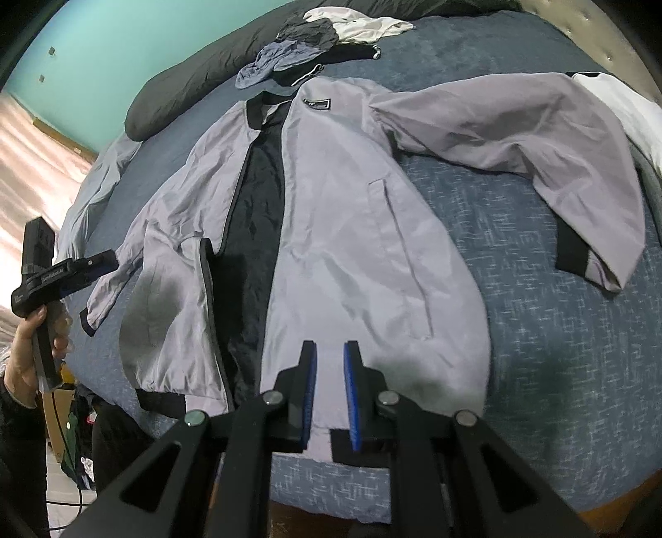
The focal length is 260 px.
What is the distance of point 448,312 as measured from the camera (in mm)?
166

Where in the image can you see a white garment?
(621,108)

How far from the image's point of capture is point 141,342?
0.300 meters

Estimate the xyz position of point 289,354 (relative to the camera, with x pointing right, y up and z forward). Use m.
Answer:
(-0.035, -0.062, 0.220)

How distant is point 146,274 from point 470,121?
0.491 m

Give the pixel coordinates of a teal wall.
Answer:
[103, 49]

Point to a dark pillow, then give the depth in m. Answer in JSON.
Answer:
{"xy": [198, 83], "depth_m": 0.679}

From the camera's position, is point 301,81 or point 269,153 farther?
point 301,81

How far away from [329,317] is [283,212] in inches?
6.44

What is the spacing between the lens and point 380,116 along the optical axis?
252 millimetres

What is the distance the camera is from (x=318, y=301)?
0.232 m

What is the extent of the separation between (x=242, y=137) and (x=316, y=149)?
0.222 meters

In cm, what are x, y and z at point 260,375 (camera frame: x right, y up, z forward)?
(-6.7, -8.8, 23.2)

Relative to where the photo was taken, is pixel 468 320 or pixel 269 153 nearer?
pixel 468 320

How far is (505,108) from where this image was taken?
160 millimetres

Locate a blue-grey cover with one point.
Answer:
(558, 331)

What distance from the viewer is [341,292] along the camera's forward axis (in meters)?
0.224

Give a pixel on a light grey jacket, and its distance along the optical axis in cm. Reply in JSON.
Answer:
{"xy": [331, 198], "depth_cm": 26.3}

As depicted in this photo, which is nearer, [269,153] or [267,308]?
[267,308]

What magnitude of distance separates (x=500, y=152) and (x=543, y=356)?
20.5cm

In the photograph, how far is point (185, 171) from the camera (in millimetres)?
419

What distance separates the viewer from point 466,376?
0.143 meters
